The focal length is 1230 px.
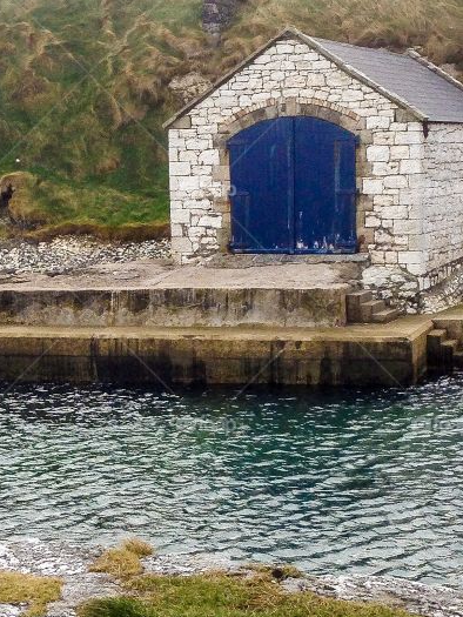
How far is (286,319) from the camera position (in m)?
24.0

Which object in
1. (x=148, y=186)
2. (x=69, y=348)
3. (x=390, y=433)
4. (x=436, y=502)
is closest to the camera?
(x=436, y=502)

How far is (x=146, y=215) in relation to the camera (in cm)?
3409

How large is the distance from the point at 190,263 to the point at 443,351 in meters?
7.26

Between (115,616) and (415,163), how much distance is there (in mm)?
19282

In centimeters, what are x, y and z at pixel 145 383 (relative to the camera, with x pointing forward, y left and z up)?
(2340, 166, -144)

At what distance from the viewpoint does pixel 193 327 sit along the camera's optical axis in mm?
24258

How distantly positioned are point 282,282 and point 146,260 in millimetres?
6830

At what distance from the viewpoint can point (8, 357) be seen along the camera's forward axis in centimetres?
2446

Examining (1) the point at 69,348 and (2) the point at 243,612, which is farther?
(1) the point at 69,348

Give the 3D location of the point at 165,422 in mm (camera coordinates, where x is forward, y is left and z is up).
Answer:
(20444, 1113, -1909)

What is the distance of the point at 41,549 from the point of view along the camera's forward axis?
9646 millimetres

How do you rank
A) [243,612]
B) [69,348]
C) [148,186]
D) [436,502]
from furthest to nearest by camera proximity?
[148,186] → [69,348] → [436,502] → [243,612]

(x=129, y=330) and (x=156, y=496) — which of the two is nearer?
(x=156, y=496)

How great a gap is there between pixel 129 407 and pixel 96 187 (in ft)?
49.4

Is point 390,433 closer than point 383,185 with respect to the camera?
Yes

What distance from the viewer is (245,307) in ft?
79.1

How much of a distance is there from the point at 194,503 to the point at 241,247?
42.9ft

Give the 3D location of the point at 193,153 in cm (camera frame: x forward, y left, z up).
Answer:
(2802, 88, 352)

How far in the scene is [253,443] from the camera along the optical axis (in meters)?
18.7

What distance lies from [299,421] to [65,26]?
983 inches

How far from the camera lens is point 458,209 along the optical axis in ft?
91.6

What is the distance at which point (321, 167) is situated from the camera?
1049 inches
